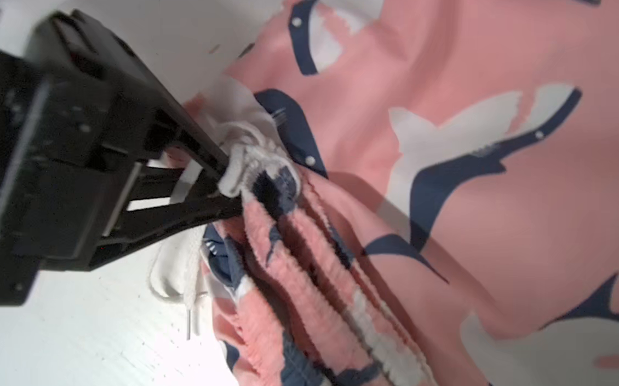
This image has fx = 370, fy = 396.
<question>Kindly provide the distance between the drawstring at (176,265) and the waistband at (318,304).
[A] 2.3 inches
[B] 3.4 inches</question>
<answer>B</answer>
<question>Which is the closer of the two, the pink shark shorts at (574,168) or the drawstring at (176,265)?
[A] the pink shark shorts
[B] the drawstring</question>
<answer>A</answer>
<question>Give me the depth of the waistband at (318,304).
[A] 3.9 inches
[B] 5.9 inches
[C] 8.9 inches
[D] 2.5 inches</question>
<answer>B</answer>
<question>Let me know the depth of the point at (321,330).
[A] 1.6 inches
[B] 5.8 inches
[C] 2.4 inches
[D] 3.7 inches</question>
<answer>B</answer>
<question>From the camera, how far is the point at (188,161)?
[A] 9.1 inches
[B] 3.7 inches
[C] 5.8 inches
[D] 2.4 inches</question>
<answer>C</answer>
